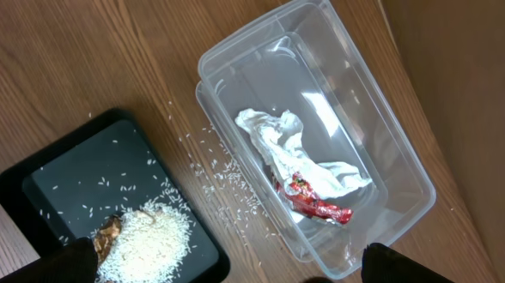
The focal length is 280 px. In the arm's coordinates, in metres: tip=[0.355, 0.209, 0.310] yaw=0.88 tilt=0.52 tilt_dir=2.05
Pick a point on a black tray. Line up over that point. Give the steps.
Black tray: pixel (50, 184)
Where the gripper would land: (183, 182)
Offset right in the image ≈ -0.176 m
Offset up in the image ≈ -0.003 m
Image right, in the arm's axes = (cos(yaw), sin(yaw)) = (cos(0.88), sin(0.88)) = (0.637, 0.771)
Image up, in the arm's axes = (-sin(yaw), cos(yaw)) = (-0.771, 0.637)
Move = offset right × image right + offset up × image up = -0.176 × (0.637, 0.771) + (-0.003) × (-0.771, 0.637) = (-0.110, -0.138) m
New position = tip + move = (0.355, 0.209) + (-0.110, -0.138) = (0.245, 0.071) m
Distance to move = √((-0.110)² + (-0.138)²) = 0.176 m
Lined up before moving (within 0.02 m)? 0.176 ≥ 0.02, so no
